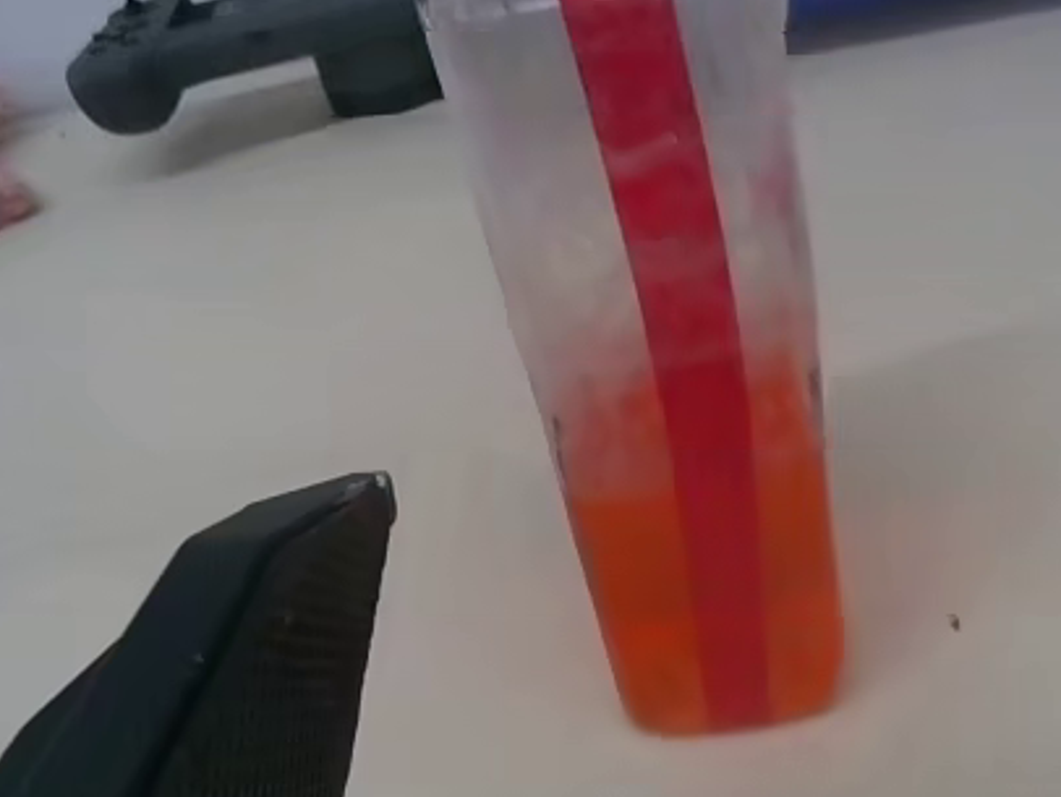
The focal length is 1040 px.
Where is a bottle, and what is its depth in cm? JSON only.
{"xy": [604, 14], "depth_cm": 11.9}
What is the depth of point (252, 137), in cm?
49.2
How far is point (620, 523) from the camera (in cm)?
15.9
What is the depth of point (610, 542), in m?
0.162
